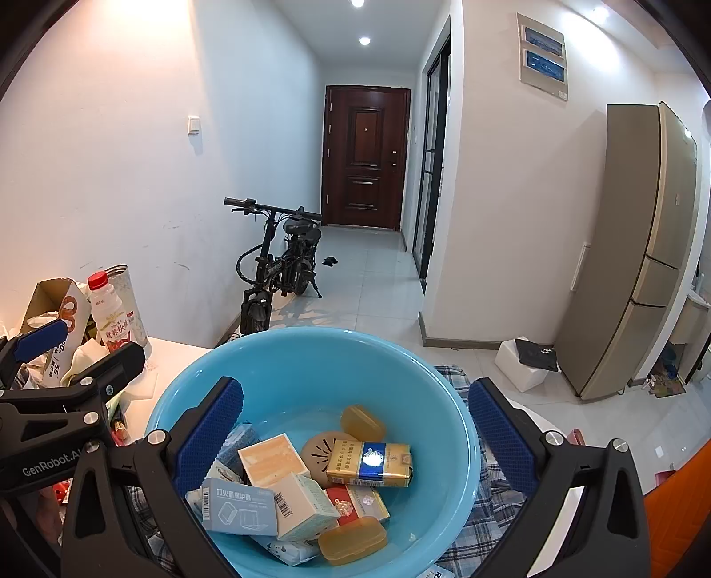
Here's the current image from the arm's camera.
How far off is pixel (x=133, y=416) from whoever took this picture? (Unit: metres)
Pixel (x=133, y=416) sits about 0.291 m away.
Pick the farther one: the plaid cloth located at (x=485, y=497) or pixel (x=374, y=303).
That would be pixel (x=374, y=303).
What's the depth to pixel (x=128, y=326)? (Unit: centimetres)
Looks like 35.2 cm.
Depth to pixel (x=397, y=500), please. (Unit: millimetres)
Its depth is about 231 mm.
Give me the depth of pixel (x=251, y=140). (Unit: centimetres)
It's 149.4 cm away.
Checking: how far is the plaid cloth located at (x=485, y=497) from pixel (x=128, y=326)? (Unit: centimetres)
Somewhere around 59.0 cm.
